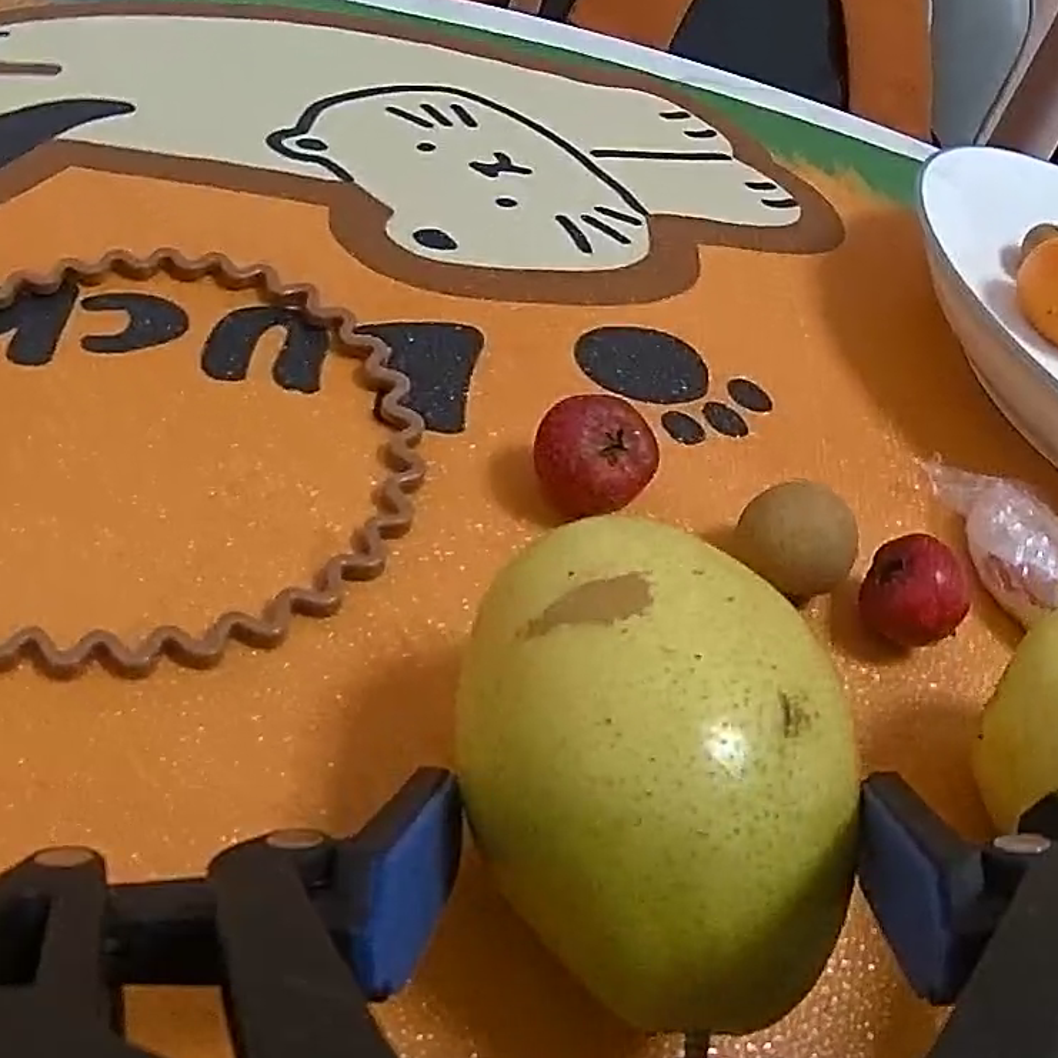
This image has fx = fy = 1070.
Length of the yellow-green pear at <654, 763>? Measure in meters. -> 0.076 meters.
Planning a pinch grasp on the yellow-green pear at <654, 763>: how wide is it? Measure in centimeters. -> 5.3 centimeters.
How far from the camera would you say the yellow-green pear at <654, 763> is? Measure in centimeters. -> 12.6 centimeters.
